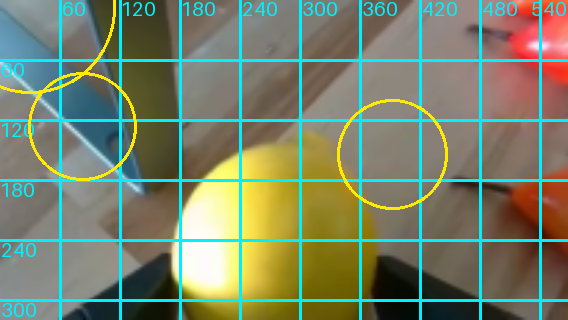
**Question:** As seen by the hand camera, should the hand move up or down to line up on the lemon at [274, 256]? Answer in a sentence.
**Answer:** In image space, the end effector points at the lemon at [274, 256] after moving up.

